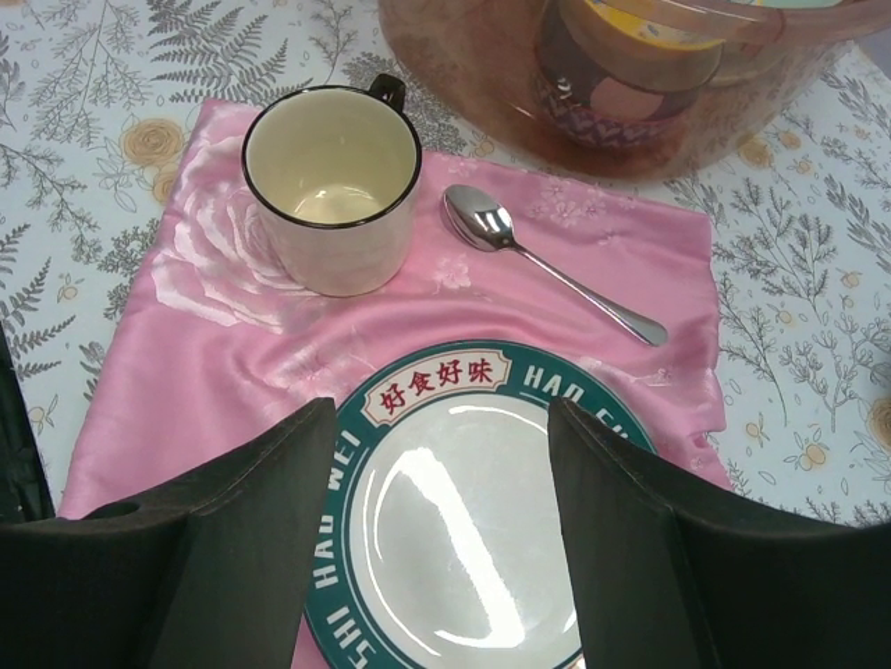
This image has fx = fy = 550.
Which is closer to the fingertips of the gripper in this image, the spoon @ (543, 266) or the dark-blue-rimmed lettered plate @ (460, 559)? Format: JSON
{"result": "dark-blue-rimmed lettered plate"}

In terms of the image's left and right, which way does the spoon @ (543, 266) go to reach the dark handle @ (390, 91)? Format: JSON
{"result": "left"}

With the dark handle @ (390, 91) as the fixed target, is the dark-blue-rimmed lettered plate @ (460, 559) moved down or up in the image? Format: JSON
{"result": "up"}

